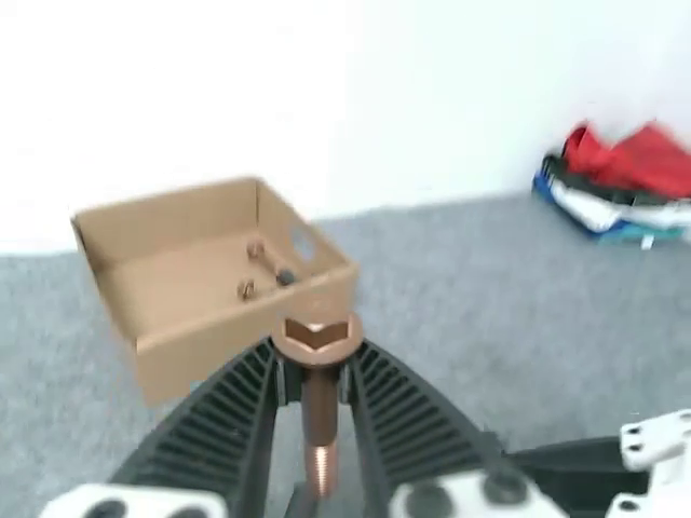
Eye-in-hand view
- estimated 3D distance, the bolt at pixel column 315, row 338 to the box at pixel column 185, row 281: 39.3 cm.
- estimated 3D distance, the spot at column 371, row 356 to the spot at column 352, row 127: 46.8 cm.
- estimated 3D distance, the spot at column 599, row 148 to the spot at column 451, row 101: 24.6 cm.
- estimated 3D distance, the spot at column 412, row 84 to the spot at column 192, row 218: 28.4 cm.
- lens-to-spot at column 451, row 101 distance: 58.4 cm.
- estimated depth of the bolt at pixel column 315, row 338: 11.5 cm.
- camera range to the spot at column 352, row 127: 55.0 cm.
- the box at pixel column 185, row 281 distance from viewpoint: 47.9 cm.
